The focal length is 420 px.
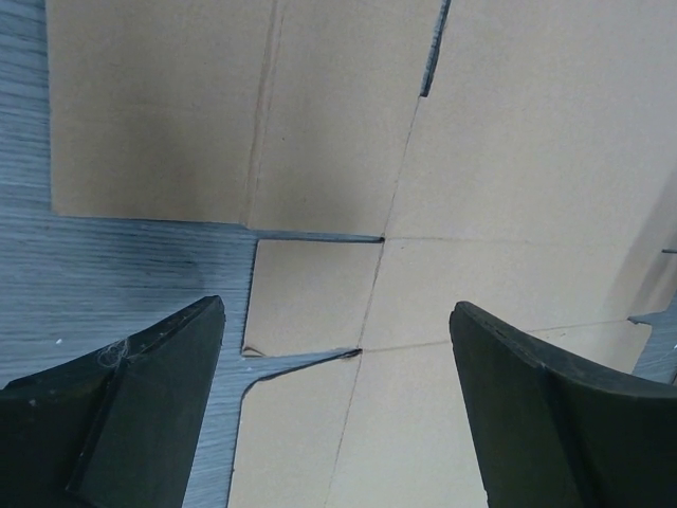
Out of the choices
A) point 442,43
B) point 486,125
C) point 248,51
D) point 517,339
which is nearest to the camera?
point 517,339

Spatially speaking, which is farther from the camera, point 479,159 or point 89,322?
point 479,159

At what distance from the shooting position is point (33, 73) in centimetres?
11.0

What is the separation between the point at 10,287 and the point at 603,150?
11.14 inches

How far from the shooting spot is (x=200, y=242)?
0.488 ft

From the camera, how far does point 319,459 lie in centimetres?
22.7

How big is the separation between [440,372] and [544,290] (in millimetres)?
86

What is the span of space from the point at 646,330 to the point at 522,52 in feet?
0.997

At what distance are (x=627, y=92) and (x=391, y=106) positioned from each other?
15.3cm

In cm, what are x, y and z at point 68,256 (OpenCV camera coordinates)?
(-8.6, 0.0, 13.1)

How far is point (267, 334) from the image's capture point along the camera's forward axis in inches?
7.01

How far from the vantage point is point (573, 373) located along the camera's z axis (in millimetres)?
81

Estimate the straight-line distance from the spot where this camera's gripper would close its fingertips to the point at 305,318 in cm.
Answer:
3.8

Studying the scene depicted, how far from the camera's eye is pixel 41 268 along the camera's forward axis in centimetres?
12.9

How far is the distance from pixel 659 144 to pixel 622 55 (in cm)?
8.0

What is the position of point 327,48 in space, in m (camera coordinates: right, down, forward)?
(-0.004, -0.072, 0.142)

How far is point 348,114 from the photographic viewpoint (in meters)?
0.155

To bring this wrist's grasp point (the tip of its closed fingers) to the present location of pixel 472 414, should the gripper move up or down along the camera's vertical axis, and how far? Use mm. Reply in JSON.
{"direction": "down", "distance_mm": 31}

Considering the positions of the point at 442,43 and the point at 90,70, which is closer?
the point at 90,70

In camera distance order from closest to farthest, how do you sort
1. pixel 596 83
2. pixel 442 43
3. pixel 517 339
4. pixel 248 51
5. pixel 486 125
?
pixel 517 339
pixel 248 51
pixel 442 43
pixel 486 125
pixel 596 83

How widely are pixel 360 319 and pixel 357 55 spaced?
0.375ft

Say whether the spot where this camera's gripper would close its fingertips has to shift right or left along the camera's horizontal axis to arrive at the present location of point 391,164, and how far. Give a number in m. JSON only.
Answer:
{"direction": "right", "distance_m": 0.024}

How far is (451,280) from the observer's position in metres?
0.218

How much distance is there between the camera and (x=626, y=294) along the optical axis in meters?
0.316

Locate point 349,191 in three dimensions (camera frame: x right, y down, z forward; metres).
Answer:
(0.004, -0.026, 0.169)

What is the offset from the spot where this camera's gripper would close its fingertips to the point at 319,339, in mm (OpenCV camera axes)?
(-7, 22, 43)

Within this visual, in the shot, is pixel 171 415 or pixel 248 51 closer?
pixel 171 415
